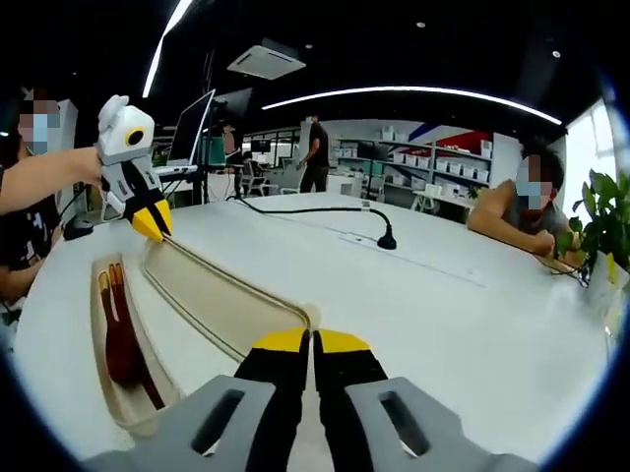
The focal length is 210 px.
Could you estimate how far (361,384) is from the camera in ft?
0.179

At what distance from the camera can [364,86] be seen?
10.222 feet

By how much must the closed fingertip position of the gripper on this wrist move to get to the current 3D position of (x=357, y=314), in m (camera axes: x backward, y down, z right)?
(-0.060, 0.020, 0.033)

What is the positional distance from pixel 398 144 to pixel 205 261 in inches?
205.72

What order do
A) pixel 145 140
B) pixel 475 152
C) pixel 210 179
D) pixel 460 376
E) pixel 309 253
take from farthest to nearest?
1. pixel 475 152
2. pixel 210 179
3. pixel 309 253
4. pixel 145 140
5. pixel 460 376

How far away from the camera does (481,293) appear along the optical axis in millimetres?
216

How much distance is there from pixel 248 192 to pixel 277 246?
4.006 m

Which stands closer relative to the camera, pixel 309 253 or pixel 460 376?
pixel 460 376

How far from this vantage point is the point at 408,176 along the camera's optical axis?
437.5 centimetres

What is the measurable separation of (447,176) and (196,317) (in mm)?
4894

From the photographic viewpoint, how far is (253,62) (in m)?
2.267

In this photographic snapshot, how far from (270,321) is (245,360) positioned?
6.1 cm

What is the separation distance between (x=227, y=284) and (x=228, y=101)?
196.8 cm

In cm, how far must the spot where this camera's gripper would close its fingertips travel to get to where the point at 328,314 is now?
6.0

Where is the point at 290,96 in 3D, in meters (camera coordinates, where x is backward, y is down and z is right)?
(-4.026, -3.224, -0.491)

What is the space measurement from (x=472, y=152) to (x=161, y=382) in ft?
16.804

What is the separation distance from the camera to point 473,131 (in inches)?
121.82

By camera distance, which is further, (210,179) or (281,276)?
(210,179)

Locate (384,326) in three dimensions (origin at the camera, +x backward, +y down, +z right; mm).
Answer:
(-170, 84, 66)

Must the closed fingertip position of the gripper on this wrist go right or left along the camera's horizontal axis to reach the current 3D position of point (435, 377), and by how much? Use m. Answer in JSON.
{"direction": "right", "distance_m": 0.082}

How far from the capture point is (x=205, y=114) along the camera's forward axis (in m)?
0.460

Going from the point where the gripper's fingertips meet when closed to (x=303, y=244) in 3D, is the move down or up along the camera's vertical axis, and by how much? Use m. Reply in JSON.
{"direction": "up", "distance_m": 0.041}

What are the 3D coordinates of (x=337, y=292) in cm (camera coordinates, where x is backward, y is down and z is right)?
(-22.1, 6.2, 2.7)

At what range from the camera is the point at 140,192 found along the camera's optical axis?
7.71 inches

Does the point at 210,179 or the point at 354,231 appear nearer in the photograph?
the point at 354,231

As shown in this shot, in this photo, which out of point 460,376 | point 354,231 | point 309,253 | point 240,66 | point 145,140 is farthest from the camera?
point 240,66

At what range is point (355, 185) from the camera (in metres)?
3.910
